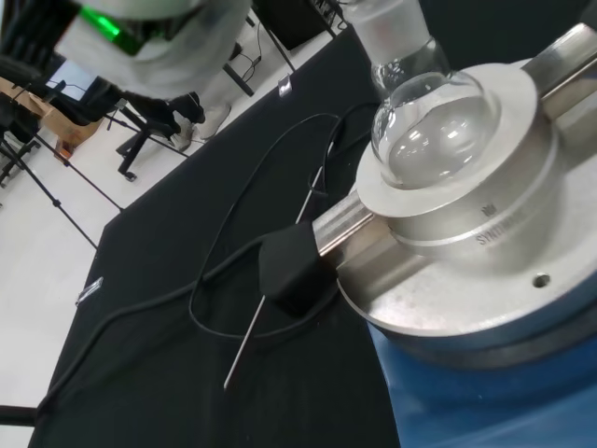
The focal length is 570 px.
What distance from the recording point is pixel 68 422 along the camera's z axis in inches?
20.03

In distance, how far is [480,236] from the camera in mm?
210

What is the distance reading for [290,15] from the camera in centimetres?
248.0

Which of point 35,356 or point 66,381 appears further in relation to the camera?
point 35,356

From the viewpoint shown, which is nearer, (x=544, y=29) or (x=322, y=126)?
(x=544, y=29)

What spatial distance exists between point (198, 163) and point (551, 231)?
565 mm

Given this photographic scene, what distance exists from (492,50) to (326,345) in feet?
0.911

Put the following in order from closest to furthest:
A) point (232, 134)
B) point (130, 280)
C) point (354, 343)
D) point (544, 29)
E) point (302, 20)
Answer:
point (354, 343)
point (544, 29)
point (130, 280)
point (232, 134)
point (302, 20)

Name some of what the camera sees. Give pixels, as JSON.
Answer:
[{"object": "round clear glass flask", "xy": [434, 126]}]

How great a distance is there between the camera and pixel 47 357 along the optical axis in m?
2.411

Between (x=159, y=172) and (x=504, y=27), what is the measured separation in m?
2.762

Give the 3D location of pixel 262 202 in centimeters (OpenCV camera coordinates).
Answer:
(-3.7, -2.2, 54.7)

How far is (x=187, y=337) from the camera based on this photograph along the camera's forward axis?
1.562 feet

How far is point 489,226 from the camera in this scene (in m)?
0.206

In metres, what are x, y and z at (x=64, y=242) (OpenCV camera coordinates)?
(-1.336, 0.098, 3.247)

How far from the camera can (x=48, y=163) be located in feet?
15.376

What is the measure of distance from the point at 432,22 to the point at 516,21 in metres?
0.109

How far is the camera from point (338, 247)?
0.813ft
